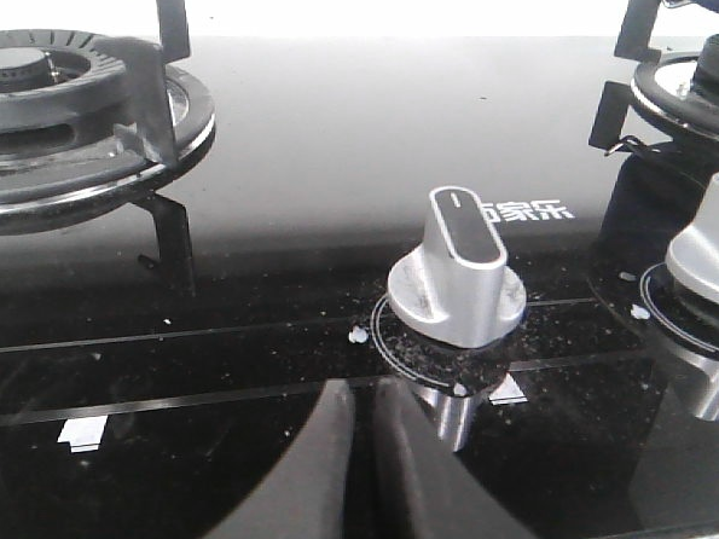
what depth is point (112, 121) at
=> 28.4 cm
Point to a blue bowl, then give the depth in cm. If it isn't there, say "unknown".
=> unknown
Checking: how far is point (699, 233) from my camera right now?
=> 19.9 cm
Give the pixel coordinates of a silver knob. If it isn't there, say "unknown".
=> (457, 284)
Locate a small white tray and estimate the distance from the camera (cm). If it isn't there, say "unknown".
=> unknown
